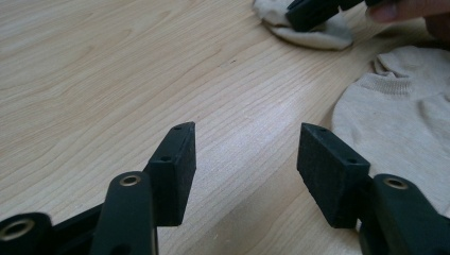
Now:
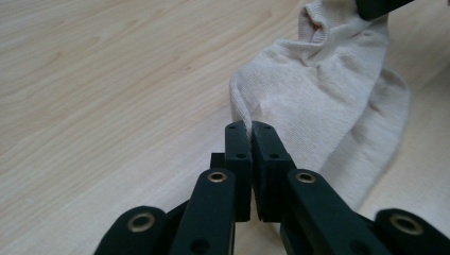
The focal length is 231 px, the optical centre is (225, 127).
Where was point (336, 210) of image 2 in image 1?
on the gripper
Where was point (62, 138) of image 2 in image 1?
[104, 138]
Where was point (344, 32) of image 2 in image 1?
moved
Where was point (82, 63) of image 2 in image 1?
[116, 56]
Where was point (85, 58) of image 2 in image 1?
[119, 52]
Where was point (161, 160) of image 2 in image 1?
[219, 163]
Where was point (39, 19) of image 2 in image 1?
[66, 12]
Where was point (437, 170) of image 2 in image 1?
out of view
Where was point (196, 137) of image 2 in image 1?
[255, 137]
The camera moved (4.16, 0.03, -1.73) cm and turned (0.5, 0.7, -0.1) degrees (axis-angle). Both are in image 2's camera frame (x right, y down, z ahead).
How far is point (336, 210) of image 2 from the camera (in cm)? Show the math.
Same point in image 1: it moves with the camera, so can't triangulate
Depth by eye ≈ 5.7 cm
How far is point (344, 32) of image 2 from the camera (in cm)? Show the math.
Same point in image 1: it moved, so can't triangulate
Depth by eye ≈ 18.3 cm
